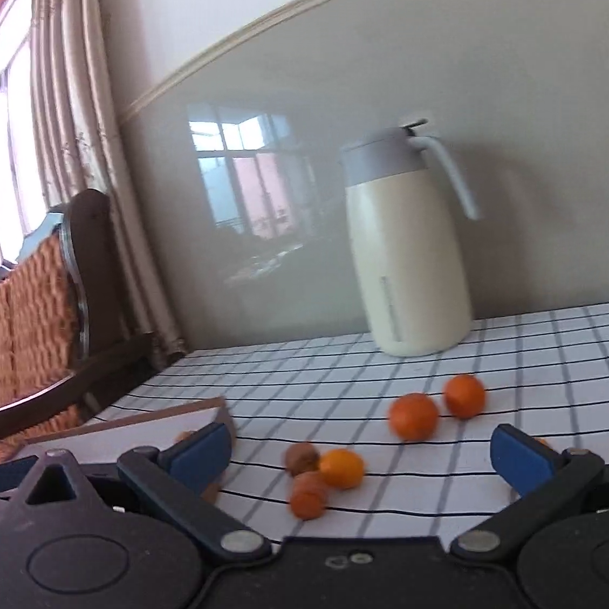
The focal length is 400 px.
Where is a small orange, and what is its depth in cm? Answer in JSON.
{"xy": [343, 468], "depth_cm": 27.5}
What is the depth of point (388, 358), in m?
0.50
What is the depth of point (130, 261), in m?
0.74
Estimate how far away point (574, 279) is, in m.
0.51
